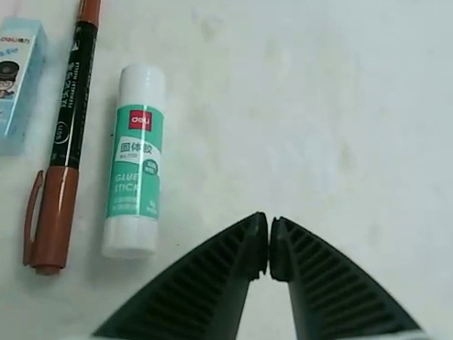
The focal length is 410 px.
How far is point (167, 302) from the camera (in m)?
0.092
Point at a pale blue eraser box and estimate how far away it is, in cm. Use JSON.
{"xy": [10, 82], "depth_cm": 17.5}
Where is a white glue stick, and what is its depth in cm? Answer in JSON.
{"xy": [135, 160], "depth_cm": 16.8}
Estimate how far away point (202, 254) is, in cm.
10.9
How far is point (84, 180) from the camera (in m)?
0.176
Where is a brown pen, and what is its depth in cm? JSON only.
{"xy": [67, 128], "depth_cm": 17.7}
